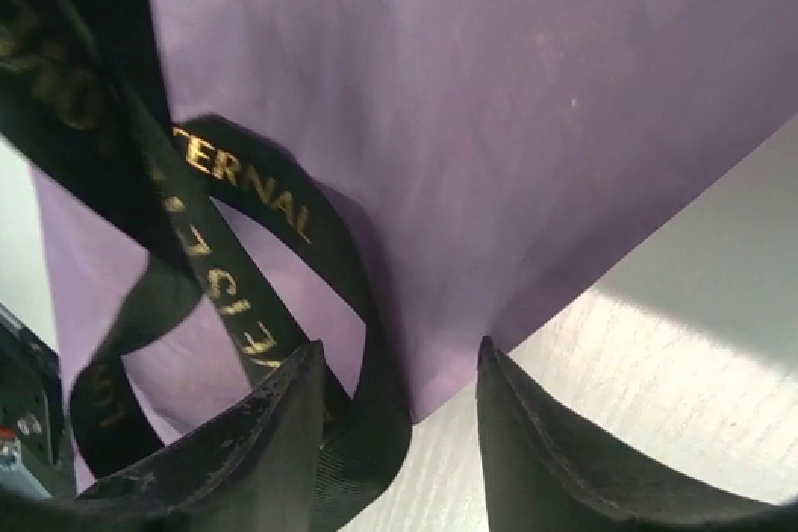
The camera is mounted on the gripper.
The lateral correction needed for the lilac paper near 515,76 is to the right.
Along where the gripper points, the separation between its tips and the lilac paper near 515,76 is 36 millimetres.
